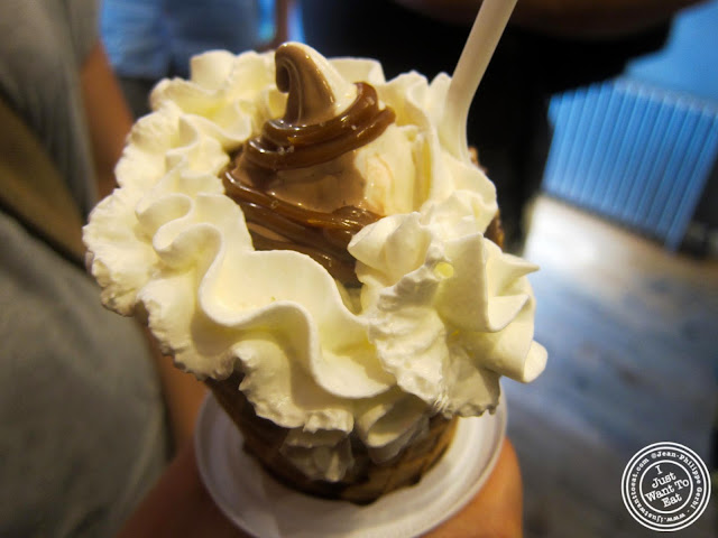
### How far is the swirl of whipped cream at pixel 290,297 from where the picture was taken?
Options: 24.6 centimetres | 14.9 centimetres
14.9 centimetres

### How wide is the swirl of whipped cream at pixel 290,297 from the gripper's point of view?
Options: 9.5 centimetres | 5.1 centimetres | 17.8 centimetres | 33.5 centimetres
9.5 centimetres

